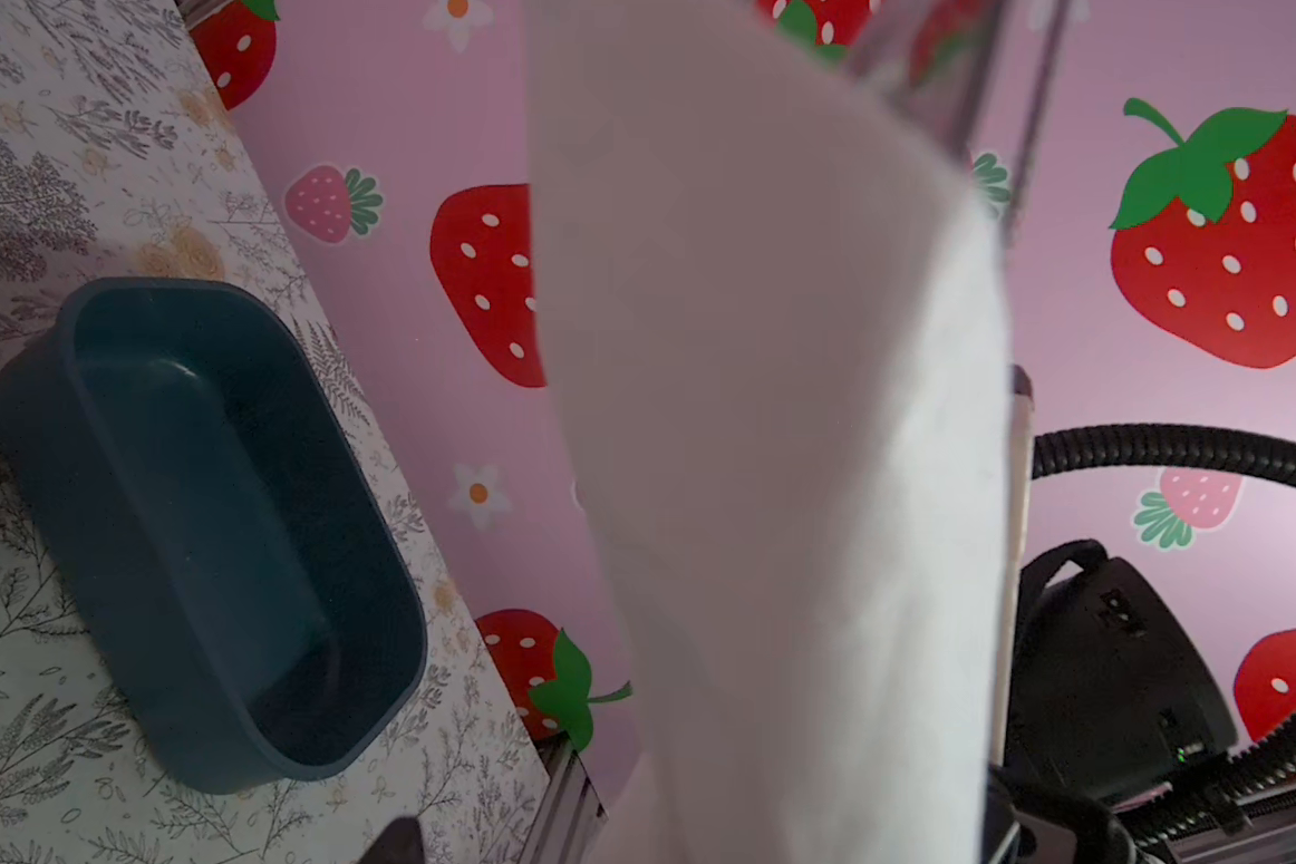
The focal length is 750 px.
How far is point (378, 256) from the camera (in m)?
0.69
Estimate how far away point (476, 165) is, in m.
0.66
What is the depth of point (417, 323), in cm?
69.1
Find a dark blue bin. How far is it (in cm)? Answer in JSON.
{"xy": [190, 483], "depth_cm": 42.8}
